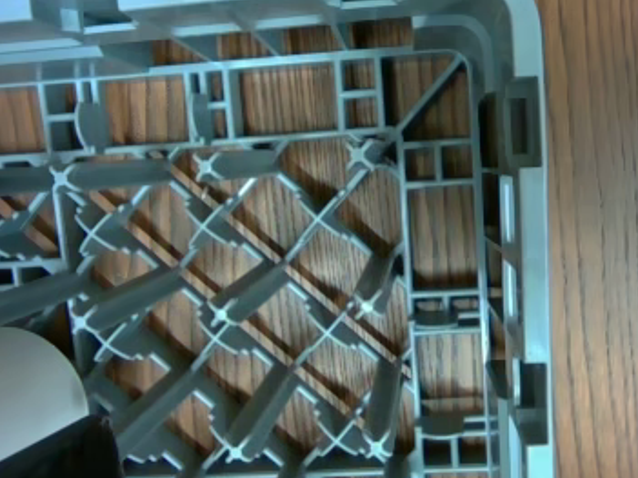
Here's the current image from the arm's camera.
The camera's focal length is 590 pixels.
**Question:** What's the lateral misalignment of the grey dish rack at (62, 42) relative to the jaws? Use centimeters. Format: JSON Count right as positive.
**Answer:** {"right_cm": -13}

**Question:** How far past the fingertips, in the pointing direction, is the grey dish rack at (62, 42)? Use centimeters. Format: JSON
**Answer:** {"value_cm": 17}

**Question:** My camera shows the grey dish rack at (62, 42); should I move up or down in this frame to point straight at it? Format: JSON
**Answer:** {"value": "up"}

